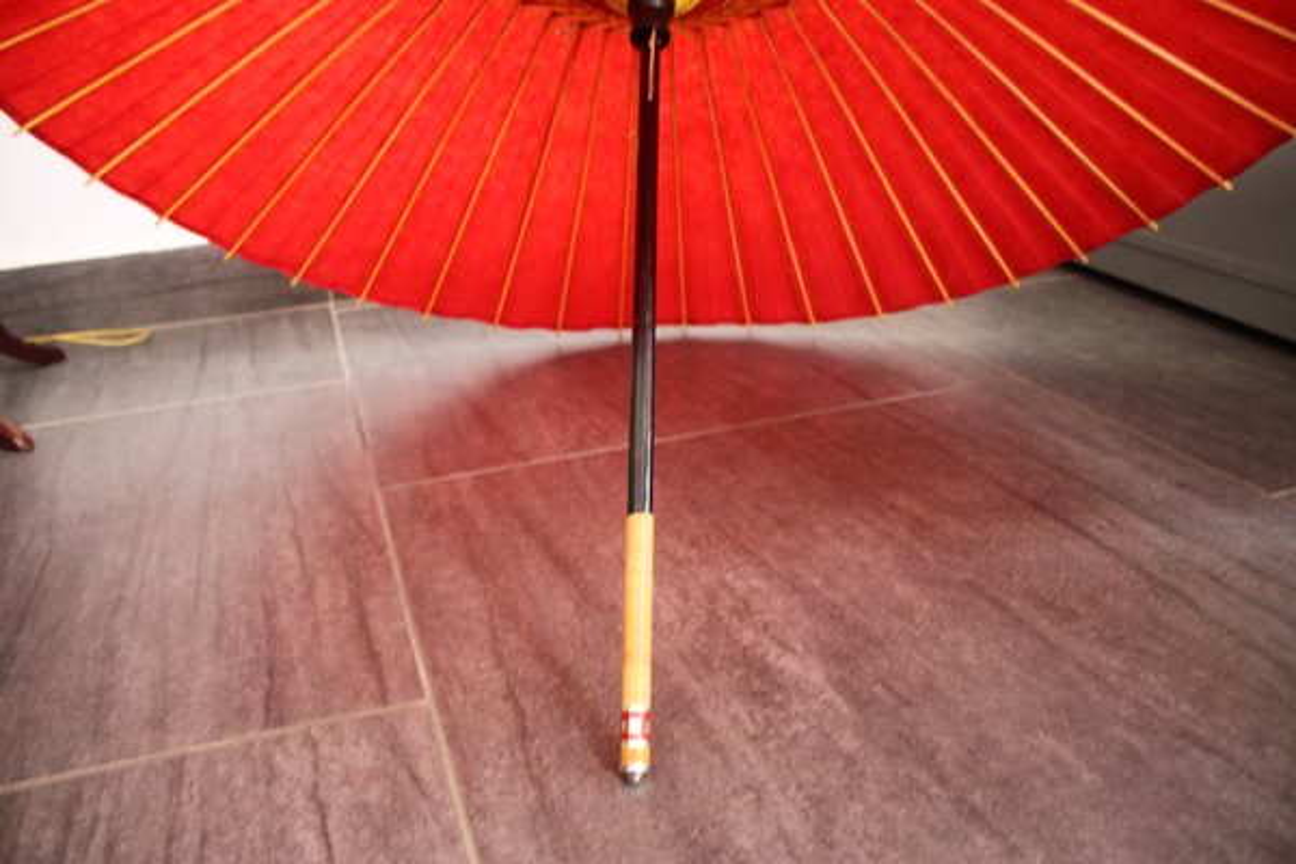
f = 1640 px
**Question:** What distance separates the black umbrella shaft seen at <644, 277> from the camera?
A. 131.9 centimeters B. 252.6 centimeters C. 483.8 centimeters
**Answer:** A

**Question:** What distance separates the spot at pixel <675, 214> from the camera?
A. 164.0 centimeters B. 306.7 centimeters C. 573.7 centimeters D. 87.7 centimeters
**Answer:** A

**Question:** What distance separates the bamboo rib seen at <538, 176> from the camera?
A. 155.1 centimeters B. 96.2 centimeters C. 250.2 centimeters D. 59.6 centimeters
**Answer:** A

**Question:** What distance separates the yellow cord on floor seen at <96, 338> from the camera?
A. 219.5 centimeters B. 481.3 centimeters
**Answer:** A

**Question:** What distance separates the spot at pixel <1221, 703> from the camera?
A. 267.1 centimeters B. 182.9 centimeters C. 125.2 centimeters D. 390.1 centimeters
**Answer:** C

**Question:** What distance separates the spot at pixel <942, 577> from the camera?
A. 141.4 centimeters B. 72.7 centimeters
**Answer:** A

